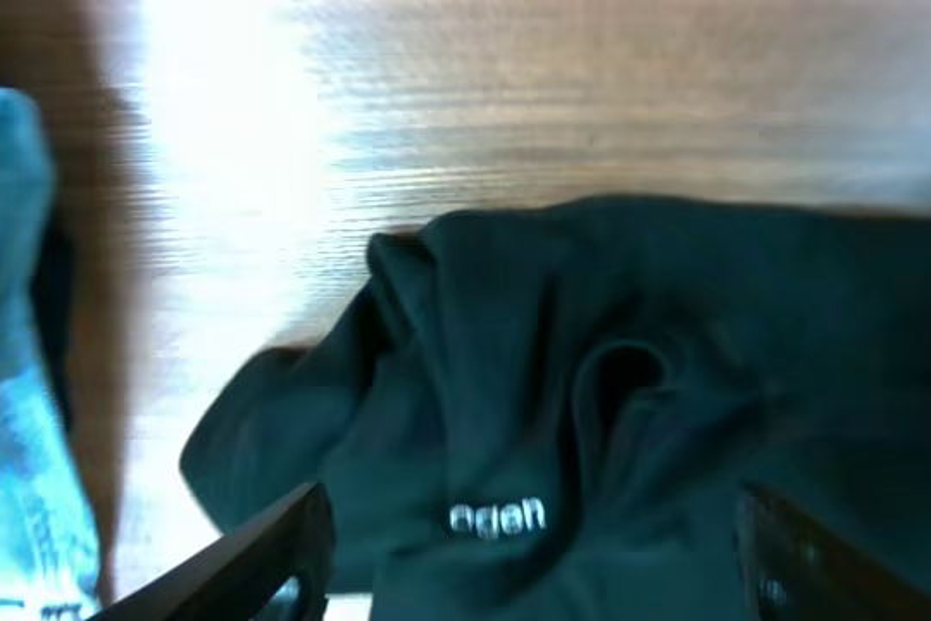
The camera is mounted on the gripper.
Gripper aimed at the black garment at (x=604, y=356), within 0.7 inches? (Y/N)
N
Gripper aimed at the small white logo at (x=512, y=518), within 1 inch? (Y/N)
N
Can you tell me how I should move the hand, sideways, vertically and forward or back, to get to the blue garment at (x=42, y=533)?
Travel 8.1 inches left, 4.4 inches down and 3.8 inches forward.
